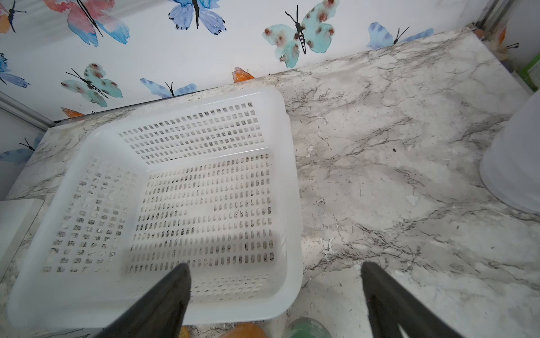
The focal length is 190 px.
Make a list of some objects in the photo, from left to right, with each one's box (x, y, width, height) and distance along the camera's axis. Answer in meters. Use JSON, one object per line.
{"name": "white plastic basket", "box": [8, 88, 294, 240], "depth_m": 0.340}
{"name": "orange object", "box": [232, 67, 23, 16], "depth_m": 0.454}

